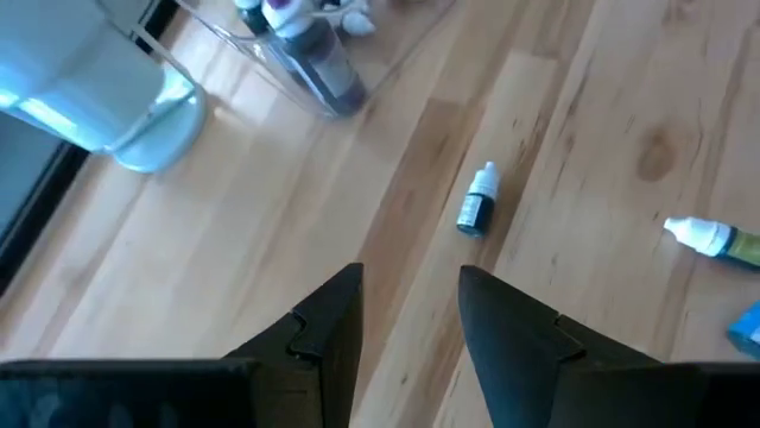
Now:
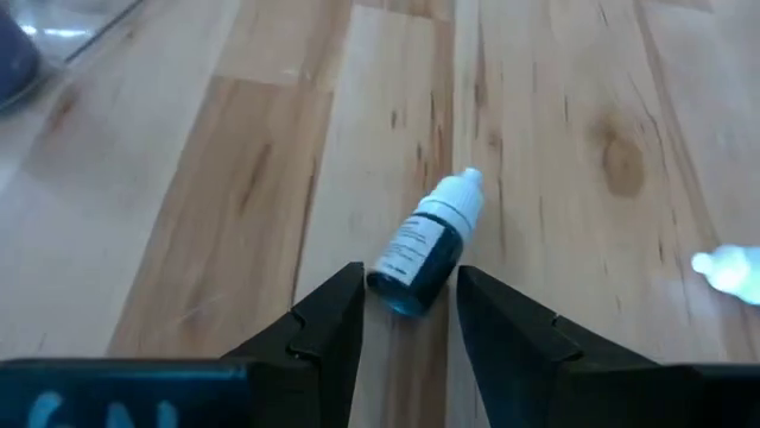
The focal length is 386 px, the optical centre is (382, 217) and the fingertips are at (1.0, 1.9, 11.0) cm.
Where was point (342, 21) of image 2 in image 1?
[500, 63]
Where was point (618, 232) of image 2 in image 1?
[631, 202]
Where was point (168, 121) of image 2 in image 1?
[407, 121]
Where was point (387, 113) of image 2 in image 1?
[511, 120]
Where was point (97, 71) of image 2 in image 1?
[383, 94]
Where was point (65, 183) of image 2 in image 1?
[369, 146]
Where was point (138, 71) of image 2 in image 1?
[399, 95]
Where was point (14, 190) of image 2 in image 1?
[352, 150]
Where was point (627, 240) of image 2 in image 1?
[634, 208]
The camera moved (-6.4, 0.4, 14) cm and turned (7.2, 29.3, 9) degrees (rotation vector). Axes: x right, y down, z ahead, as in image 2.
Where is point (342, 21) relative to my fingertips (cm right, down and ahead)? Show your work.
In image 1: (500, 63)
Lens distortion: small
Without the rotation = (500, 63) rotated by (-7.2, -29.3, -9) degrees = (277, 118)
Disparity in y = 118 - 21 = 97 px
Pixels from centre = 118 - 217 = -99 px
Depth = (focal length * move down - pixels from centre * move ahead) / disparity = (386 * 0.4 - (-99) * 14) / 97 = (154.4 - (-1386)) / 97 = 1540.4 / 97 = 15.9 cm
Right of the camera = (x - centre x) * depth / focal length = (342 - 382) * 15.9 / 386 = -1.6 cm
Down from the camera = (y - centre y) * depth / focal length = (21 - 217) * 15.9 / 386 = -8.1 cm
From the fingertips = (right, down, depth) - fingertips = (-1.6, -8.1, 15.9) - (1.0, 1.9, 11.0) = (-2.6, -10.0, 4.9) cm
Would closing now pinch that exact spot? no
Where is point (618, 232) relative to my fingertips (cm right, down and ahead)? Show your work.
In image 1: (631, 202)
Lens distortion: small
Without the rotation = (631, 202) rotated by (-7.2, -29.3, -9) degrees = (405, 231)
Disparity in x = 405 - 618 = -213 px
Pixels from centre = 405 - 382 = 23 px
Depth = (focal length * move right - pixels from centre * move ahead) / disparity = (386 * (-6.4) - 23 * 14) / (-213) = (-2470.4 - 322) / (-213) = -2792.4 / (-213) = 13.1 cm
Right of the camera = (x - centre x) * depth / focal length = (618 - 382) * 13.1 / 386 = 8.0 cm
Down from the camera = (y - centre y) * depth / focal length = (232 - 217) * 13.1 / 386 = 0.5 cm
From the fingertips = (right, down, depth) - fingertips = (8.0, 0.5, 13.1) - (1.0, 1.9, 11.0) = (7.0, -1.4, 2.1) cm
Would closing now pinch that exact spot? no
